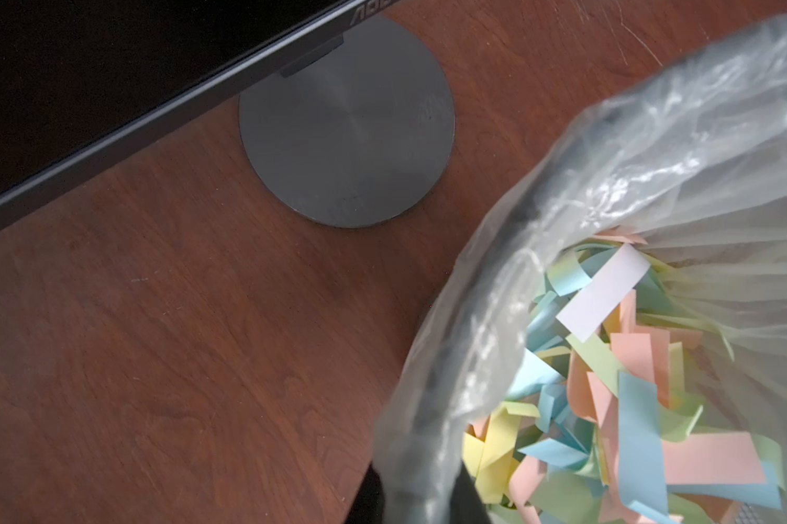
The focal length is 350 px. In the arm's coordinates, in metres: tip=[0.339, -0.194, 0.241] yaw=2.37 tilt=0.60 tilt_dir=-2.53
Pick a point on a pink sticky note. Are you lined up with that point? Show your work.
Pink sticky note: at (713, 458)
Going straight down, the gripper lands at: (421, 455)
Offset right in the image: about 0.141 m
Offset up in the image: about -0.029 m
Image right, in the arm's axes = (cos(yaw), sin(yaw)) = (cos(2.37), sin(2.37)) = (-0.717, 0.697)
Image up, in the arm's axes = (-sin(yaw), cos(yaw)) = (-0.697, -0.717)
Move = offset right * image right + offset up * image up = 0.141 * (-0.717, 0.697) + (-0.029) * (-0.697, -0.717) = (-0.081, 0.119) m
Target = tip + move = (0.339, -0.194) + (-0.081, 0.119) = (0.258, -0.075) m
Distance to move = sqrt((-0.081)^2 + 0.119^2) = 0.144 m
Lined up (within 0.02 m)? 0.144 >= 0.02, so no
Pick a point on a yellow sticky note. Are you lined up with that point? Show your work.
Yellow sticky note: at (504, 423)
Going straight down, the gripper lands at: (421, 455)
Offset right in the image: about 0.058 m
Offset up in the image: about -0.026 m, ignoring height (the point only appears above the landing spot because of the viewpoint)
Image right, in the arm's axes = (cos(yaw), sin(yaw)) = (cos(2.37), sin(2.37)) = (-0.717, 0.697)
Image up, in the arm's axes = (-sin(yaw), cos(yaw)) = (-0.697, -0.717)
Move = offset right * image right + offset up * image up = 0.058 * (-0.717, 0.697) + (-0.026) * (-0.697, -0.717) = (-0.023, 0.059) m
Target = tip + move = (0.339, -0.194) + (-0.023, 0.059) = (0.316, -0.135) m
Distance to move = sqrt((-0.023)^2 + 0.059^2) = 0.063 m
Lined up (within 0.02 m)? 0.063 >= 0.02, so no
